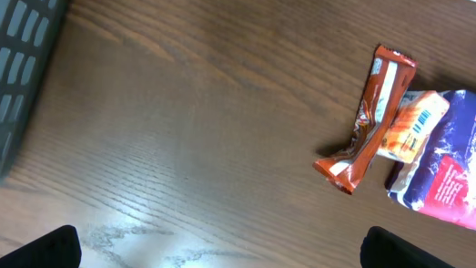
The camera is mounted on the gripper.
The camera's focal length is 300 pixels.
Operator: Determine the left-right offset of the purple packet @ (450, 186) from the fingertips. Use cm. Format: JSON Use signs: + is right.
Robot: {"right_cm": 24}
